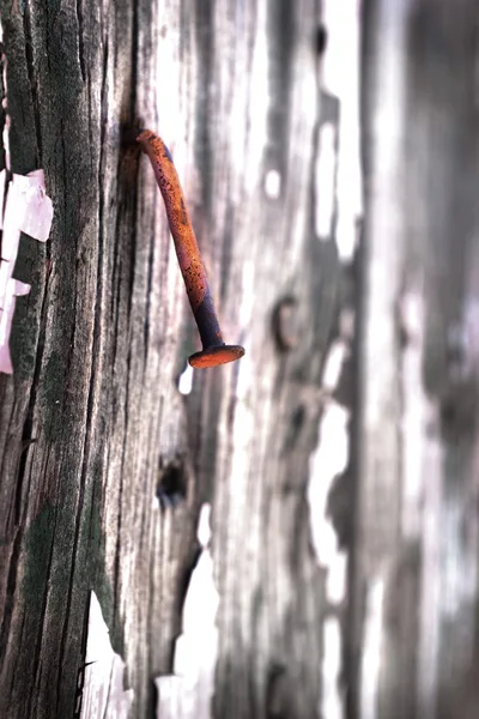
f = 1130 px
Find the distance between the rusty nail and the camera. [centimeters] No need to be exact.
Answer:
Estimated at 17cm.
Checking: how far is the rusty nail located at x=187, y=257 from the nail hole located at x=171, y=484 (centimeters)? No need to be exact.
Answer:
About 4cm.
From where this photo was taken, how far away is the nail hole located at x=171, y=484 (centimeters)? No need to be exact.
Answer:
Around 19cm.
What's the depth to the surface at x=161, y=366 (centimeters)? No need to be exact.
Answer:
19cm, roughly.
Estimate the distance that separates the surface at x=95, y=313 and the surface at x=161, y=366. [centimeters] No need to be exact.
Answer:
roughly 2cm
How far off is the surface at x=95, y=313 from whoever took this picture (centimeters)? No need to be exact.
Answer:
The camera is 17cm from the surface at x=95, y=313.
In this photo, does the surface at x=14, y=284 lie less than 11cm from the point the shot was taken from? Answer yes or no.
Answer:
No
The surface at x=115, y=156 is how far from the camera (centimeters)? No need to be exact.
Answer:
Close to 17cm.
